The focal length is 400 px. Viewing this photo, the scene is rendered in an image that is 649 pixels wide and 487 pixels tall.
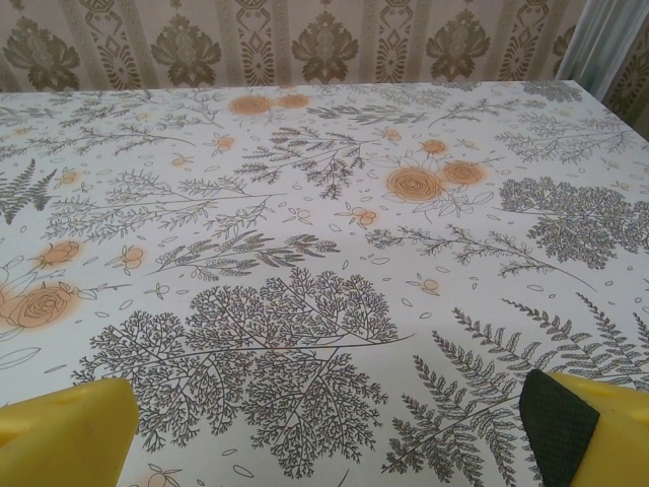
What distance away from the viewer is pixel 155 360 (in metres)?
0.190

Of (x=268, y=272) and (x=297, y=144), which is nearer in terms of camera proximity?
(x=268, y=272)

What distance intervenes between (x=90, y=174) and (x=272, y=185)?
0.138 metres

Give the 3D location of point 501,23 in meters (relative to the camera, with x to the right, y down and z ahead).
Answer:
(0.180, -0.227, 0.406)

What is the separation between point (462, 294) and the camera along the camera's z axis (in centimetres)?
21.9

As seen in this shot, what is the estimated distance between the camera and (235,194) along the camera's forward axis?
0.279 meters

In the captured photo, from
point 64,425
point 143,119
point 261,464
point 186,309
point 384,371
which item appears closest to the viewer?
point 64,425

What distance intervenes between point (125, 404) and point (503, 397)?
0.158 meters

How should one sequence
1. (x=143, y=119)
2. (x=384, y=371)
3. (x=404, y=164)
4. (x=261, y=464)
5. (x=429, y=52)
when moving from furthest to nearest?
(x=429, y=52) > (x=143, y=119) > (x=404, y=164) > (x=384, y=371) > (x=261, y=464)

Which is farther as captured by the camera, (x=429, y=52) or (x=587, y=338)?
(x=429, y=52)

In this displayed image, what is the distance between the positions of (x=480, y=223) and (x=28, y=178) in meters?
0.325

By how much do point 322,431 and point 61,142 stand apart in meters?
0.314

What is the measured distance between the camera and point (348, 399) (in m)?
0.177

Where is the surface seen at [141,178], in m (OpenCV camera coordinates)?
(-0.138, -0.048, 0.292)

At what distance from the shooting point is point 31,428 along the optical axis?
67 millimetres

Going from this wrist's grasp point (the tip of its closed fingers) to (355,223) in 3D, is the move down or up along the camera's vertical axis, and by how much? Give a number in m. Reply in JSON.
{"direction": "up", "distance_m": 0.048}

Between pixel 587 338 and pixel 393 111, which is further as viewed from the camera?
pixel 393 111

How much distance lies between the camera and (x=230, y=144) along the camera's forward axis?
0.324 metres

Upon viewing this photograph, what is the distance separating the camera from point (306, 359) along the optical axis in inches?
7.52

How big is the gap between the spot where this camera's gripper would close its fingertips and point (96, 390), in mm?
51

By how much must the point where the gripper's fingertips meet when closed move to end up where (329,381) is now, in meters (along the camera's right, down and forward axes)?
(0.000, 0.029, 0.090)

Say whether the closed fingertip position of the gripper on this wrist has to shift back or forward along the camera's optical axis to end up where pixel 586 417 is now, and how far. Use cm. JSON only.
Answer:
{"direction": "back", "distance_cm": 2.0}

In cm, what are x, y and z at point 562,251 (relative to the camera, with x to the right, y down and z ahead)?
(14.6, 0.5, 24.4)

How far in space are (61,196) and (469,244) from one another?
0.280 metres

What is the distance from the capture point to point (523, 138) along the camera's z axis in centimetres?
33.7

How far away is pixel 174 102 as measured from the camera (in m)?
0.374

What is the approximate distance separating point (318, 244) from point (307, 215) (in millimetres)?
27
